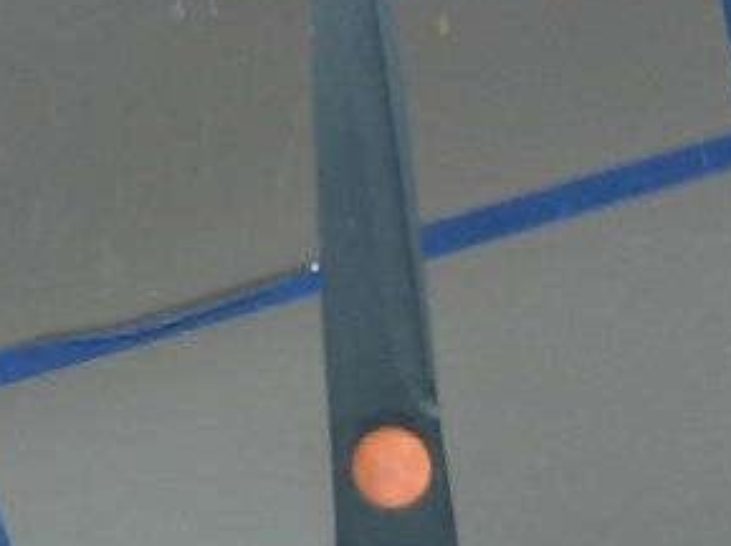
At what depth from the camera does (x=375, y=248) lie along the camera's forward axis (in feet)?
0.489

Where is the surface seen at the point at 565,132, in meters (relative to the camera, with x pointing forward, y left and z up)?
(0.326, -0.055, 0.039)

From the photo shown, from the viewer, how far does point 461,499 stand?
339 millimetres

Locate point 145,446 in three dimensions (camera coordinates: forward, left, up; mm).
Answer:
(322, 61, -48)

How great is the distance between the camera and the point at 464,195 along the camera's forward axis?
32.4cm

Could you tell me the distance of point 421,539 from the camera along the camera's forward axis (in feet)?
0.497

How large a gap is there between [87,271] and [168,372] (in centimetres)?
3.5

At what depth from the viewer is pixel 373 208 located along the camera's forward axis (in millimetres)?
149

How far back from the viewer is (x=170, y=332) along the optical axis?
317mm

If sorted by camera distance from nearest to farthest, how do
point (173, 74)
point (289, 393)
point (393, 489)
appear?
point (393, 489)
point (173, 74)
point (289, 393)

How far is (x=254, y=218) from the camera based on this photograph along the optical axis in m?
0.316

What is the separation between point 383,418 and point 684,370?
21.3cm

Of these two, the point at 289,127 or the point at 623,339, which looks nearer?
the point at 289,127

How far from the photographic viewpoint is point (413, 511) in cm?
15.1

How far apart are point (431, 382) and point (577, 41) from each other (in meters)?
0.193

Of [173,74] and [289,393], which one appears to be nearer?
[173,74]

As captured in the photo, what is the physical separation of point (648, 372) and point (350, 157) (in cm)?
21.4

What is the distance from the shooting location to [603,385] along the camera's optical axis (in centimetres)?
34.0

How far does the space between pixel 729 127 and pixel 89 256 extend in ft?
0.591

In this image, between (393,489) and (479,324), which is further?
(479,324)

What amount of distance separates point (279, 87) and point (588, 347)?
11.4cm

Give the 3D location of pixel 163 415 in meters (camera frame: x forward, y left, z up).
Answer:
(0.321, 0.056, -0.039)

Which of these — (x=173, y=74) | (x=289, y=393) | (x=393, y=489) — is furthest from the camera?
(x=289, y=393)
